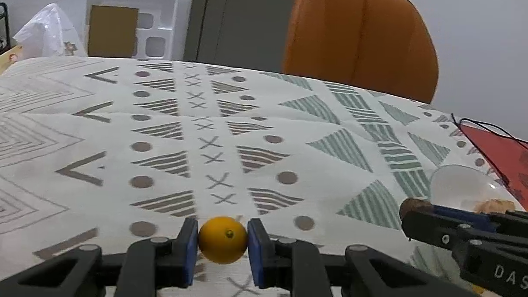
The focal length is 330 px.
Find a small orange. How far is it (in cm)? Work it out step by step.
Pixel: (222, 235)
Opposite edges: (222, 216), (222, 263)
Span in pixels = 263 - 216 = 47 px
Real span: about 2.0 cm
Depth = focal length * real span / span in pixels = 330 * 2.0 / 47 = 14.0 cm
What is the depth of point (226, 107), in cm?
36.7
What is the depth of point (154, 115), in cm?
32.9
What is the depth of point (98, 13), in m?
1.41
